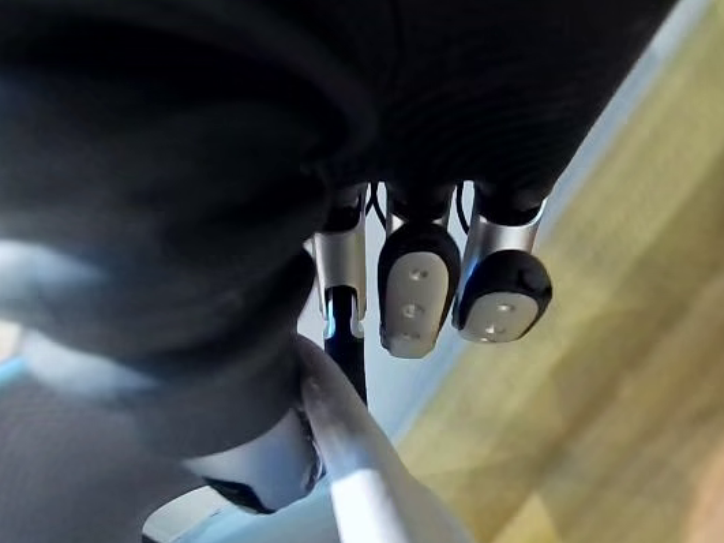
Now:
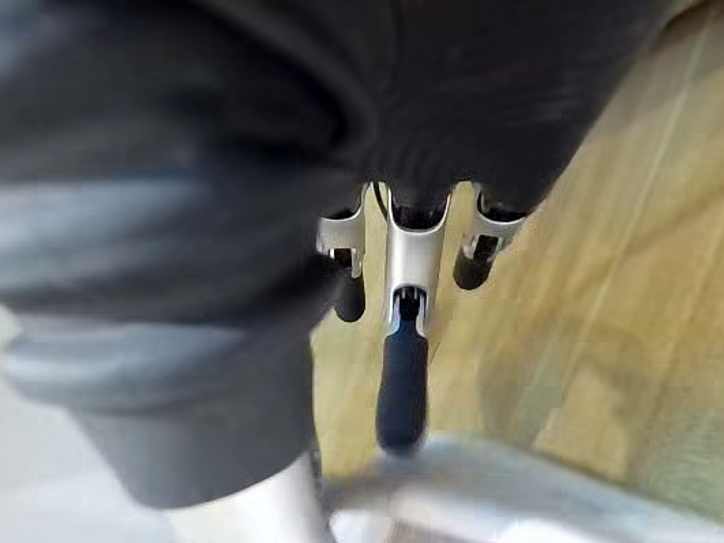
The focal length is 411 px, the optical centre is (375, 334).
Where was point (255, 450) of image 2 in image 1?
on the gripper
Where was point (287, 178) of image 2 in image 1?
on the gripper
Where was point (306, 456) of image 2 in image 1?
on the gripper
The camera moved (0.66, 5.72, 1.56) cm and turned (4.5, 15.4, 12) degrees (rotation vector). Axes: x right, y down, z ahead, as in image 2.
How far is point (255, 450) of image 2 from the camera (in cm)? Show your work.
Same point in image 1: it moves with the camera, so can't triangulate
Depth by eye ≈ 5.4 cm
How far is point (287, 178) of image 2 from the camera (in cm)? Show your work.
Same point in image 1: it moves with the camera, so can't triangulate
Depth by eye ≈ 4.5 cm
